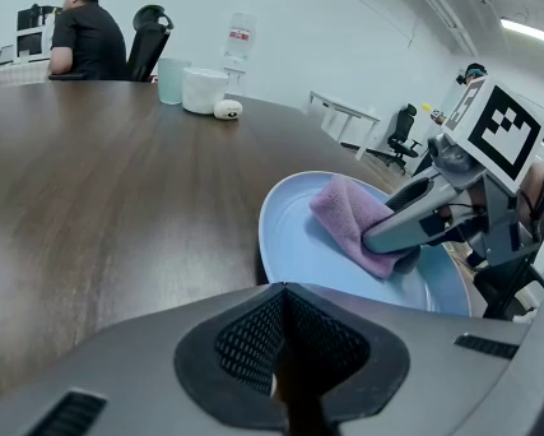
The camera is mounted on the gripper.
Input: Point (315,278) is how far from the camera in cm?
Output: About 16.4cm.
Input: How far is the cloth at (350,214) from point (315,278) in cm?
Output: About 6.9cm.
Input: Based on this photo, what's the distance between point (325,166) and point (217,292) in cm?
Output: About 30.4cm.
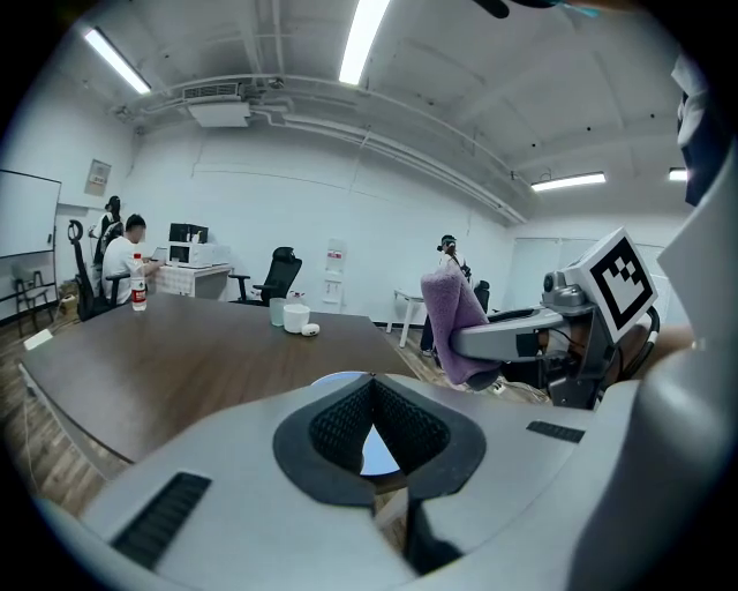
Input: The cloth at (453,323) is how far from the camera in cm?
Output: About 15.7cm.
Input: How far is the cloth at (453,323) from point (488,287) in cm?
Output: About 476.9cm.
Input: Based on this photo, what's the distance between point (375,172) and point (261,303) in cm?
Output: About 290.2cm.
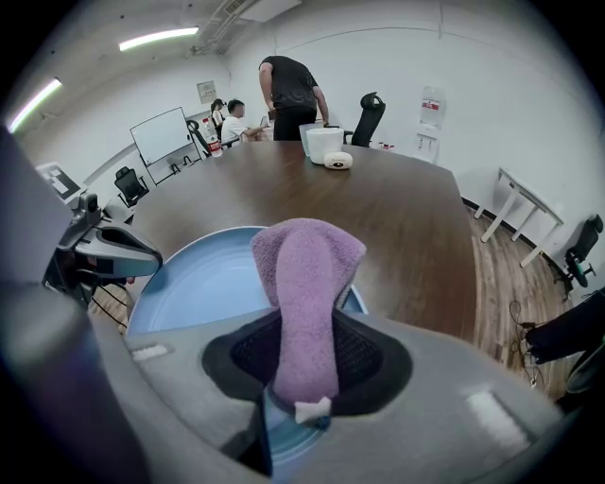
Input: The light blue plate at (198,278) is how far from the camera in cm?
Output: About 15.3cm.
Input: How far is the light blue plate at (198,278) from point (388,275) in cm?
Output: About 22.6cm.
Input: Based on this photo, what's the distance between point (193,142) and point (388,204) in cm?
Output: About 426.6cm.
